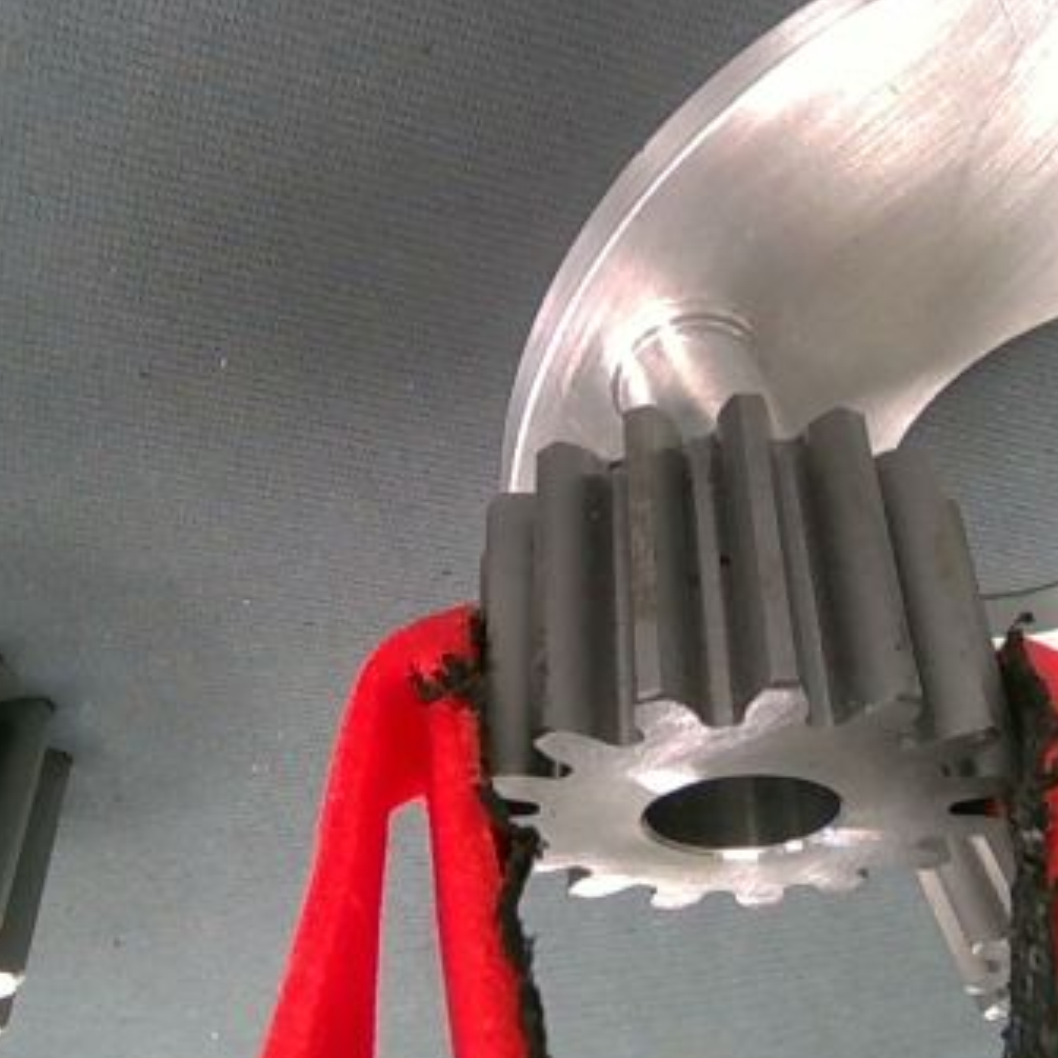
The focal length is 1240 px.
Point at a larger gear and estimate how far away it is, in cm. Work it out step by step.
Pixel: (746, 686)
Edges: (489, 672), (983, 631)
Apparent size = sqrt((983 - 489)^2 + (672 - 631)^2) = 496 px
Actual size ≈ 3.5 cm
Distance from the camera = focal length * actual size / apparent size = 1240 * 3.5 / 496 = 8.8 cm
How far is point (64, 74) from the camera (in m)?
0.111
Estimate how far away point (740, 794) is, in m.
0.101
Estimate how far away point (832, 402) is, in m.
0.141
